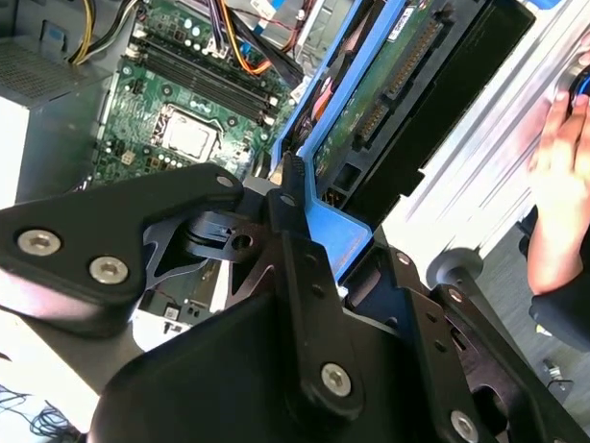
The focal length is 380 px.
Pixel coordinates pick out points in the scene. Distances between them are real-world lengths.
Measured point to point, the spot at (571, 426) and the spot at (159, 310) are 33.5 centimetres apart.
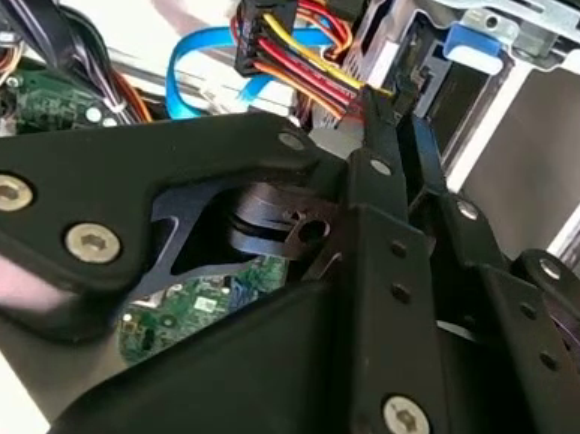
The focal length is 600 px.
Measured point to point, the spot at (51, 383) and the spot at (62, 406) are 0.3 centimetres apart.
